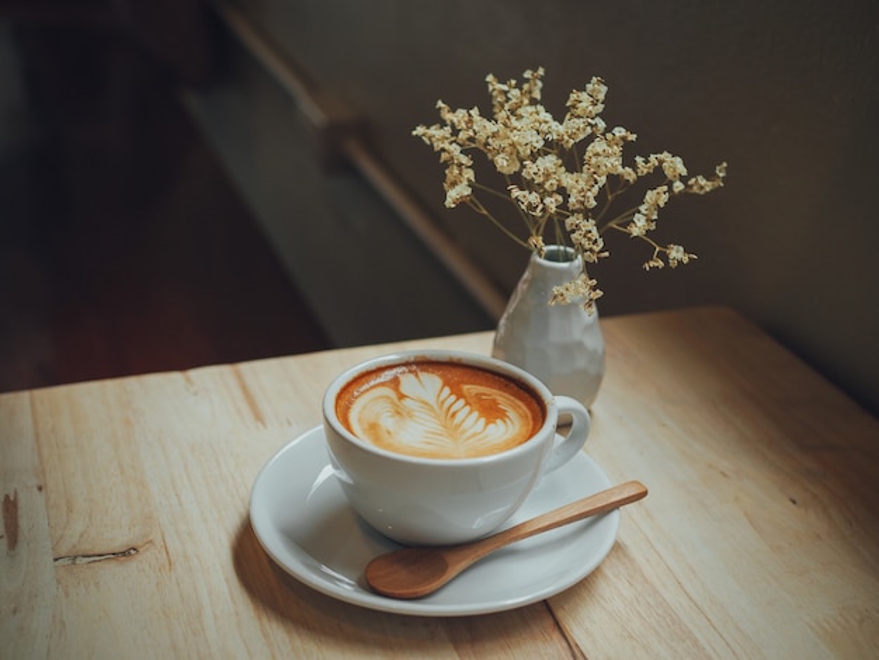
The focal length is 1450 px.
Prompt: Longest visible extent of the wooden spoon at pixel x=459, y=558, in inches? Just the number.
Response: 4.9

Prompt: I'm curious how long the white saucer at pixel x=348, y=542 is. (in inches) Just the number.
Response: 6.2

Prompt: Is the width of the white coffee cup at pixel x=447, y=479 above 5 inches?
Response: No.

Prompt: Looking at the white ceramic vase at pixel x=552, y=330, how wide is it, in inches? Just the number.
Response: 2.2

